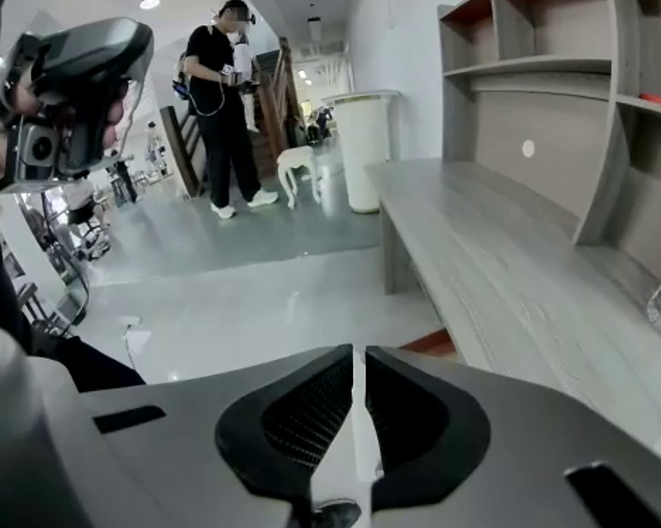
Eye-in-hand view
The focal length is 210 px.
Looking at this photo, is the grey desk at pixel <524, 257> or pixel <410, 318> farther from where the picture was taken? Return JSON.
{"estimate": "pixel <410, 318>"}
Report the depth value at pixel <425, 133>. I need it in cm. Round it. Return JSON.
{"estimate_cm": 105}
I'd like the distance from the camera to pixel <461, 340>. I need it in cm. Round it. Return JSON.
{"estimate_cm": 20}
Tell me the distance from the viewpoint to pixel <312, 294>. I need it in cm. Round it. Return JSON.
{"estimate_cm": 129}
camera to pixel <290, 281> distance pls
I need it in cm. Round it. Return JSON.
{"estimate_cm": 127}
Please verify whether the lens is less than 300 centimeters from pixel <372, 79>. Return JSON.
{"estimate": true}
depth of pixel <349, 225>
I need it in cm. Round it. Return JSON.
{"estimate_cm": 134}
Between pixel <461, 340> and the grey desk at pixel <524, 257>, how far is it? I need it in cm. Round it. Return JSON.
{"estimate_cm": 20}
